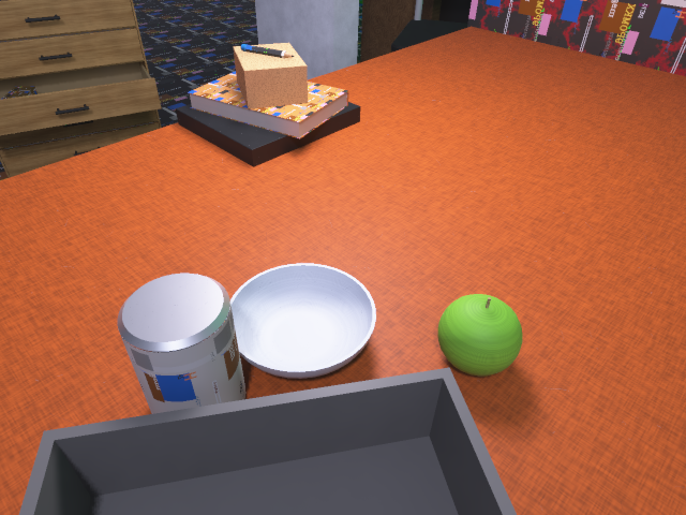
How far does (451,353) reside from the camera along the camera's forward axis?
1.326ft

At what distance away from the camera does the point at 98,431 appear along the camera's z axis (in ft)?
0.975

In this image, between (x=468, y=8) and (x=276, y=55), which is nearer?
(x=276, y=55)

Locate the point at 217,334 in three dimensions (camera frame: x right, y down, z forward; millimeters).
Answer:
(-83, 50, 323)

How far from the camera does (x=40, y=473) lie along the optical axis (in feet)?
0.908

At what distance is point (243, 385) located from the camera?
393 mm

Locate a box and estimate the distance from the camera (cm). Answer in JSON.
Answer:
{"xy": [271, 77], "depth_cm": 71.1}

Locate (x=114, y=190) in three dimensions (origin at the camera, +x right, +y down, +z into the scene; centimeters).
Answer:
(-30.3, -8.9, 64.9)

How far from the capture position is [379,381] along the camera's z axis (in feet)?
1.082

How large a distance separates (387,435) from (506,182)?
0.441m

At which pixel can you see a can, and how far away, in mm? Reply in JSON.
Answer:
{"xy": [182, 342], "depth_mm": 309}

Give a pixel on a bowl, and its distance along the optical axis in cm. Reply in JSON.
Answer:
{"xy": [302, 320], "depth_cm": 46.9}

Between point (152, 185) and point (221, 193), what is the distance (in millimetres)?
98

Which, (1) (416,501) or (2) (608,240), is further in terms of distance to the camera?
(2) (608,240)

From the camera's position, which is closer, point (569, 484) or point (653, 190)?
point (569, 484)

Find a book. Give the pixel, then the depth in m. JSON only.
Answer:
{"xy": [274, 117], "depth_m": 0.718}

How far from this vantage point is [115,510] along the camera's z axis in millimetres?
331

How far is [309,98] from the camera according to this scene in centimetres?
76.8

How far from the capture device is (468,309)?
0.402 meters

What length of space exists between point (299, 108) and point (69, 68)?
4.741 feet

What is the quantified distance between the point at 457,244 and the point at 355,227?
122 mm
